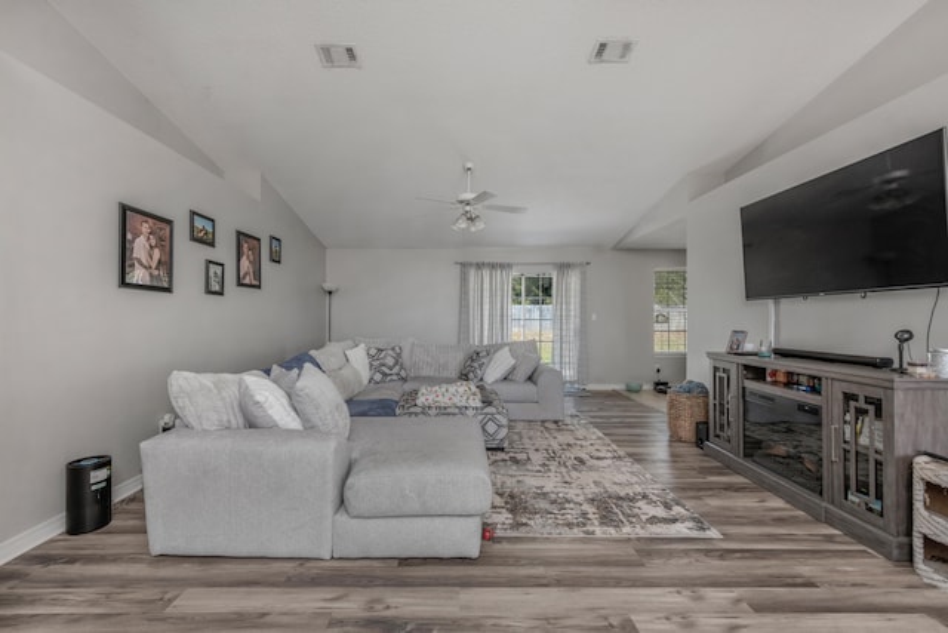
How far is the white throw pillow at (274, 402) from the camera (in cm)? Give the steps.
Edge pixels: (240, 375), (303, 428)
Physical size ≈ 40.6 cm
Size in pixels = √((303 − 240)² + (428 − 375)²) = 82 px
Focal length ≈ 450 px
Depth = focal length × physical size / size in pixels = 450 × 40.6 / 82 = 222.8 cm
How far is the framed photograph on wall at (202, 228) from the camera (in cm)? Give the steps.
Edge pixels: (190, 210), (214, 246)
Physical size ≈ 37.3 cm
Size in pixels = √((214 − 190)² + (246 − 210)²) = 43 px
Depth = focal length × physical size / size in pixels = 450 × 37.3 / 43 = 390.3 cm
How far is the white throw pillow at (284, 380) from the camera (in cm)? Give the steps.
Edge pixels: (269, 372), (297, 379)
Physical size ≈ 17.2 cm
Size in pixels = √((297 − 269)² + (379 − 372)²) = 29 px
Depth = focal length × physical size / size in pixels = 450 × 17.2 / 29 = 266.9 cm
